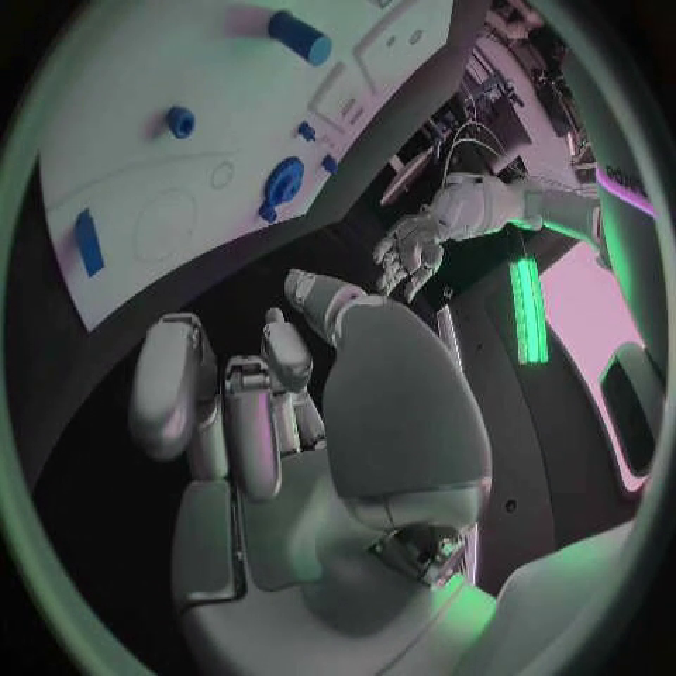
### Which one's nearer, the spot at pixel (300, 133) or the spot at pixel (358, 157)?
spot at pixel (300, 133)

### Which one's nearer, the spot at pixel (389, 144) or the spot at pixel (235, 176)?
spot at pixel (235, 176)

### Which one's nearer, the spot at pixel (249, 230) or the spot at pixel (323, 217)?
spot at pixel (249, 230)

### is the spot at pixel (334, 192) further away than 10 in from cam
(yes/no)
yes

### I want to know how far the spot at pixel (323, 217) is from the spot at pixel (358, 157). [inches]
8.6

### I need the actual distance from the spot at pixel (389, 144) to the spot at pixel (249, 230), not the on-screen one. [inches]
17.6

